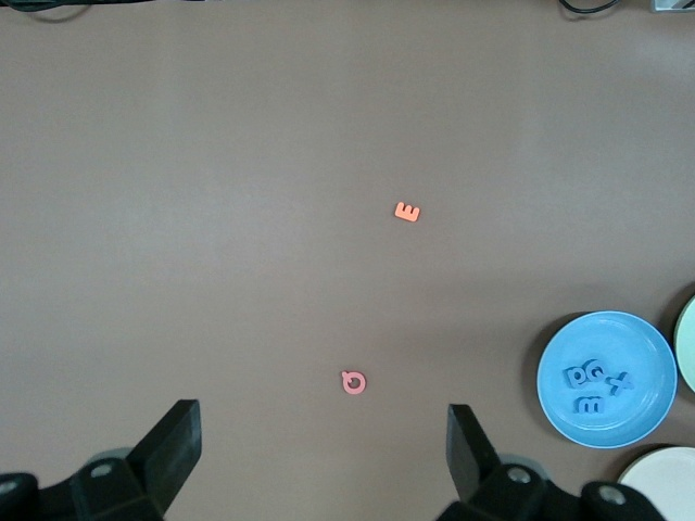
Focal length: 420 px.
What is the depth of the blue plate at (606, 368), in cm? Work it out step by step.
True span: about 19.8 cm
Edge pixels: (607, 312), (607, 447)
Span in the image = 447 - 312 = 135 px
Distance = focal length * true span / span in the image = 420 * 19.8 / 135 = 61.6 cm
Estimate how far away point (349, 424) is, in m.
0.623
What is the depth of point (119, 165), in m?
0.608
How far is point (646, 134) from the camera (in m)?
0.604
